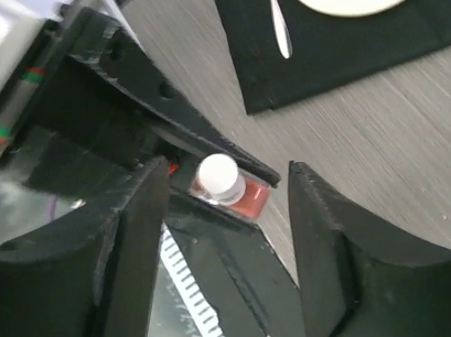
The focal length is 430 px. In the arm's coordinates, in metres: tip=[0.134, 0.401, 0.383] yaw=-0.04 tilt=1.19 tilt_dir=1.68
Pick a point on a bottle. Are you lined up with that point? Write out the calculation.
Bottle: pixel (235, 191)
Spot straight below the gripper: (237, 176)
Gap right in the image ≈ -0.005 m
Gap up in the image ≈ -0.004 m
Image right, in the arm's axes = (cos(yaw), sin(yaw)) = (cos(-0.04), sin(-0.04)) = (0.999, -0.040)
Image up, in the arm's axes = (-sin(yaw), cos(yaw)) = (0.040, 0.999)
Move = gap right × image right + gap up × image up = -0.005 × (0.999, -0.040) + (-0.004) × (0.040, 0.999) = (-0.005, -0.004) m
New position = tip + move = (0.134, 0.401) + (-0.005, -0.004) = (0.129, 0.397) m
Length of the move = √((-0.005)² + (-0.004)²) = 0.006 m
Lined up (within 0.02 m)? 0.006 < 0.02, so yes
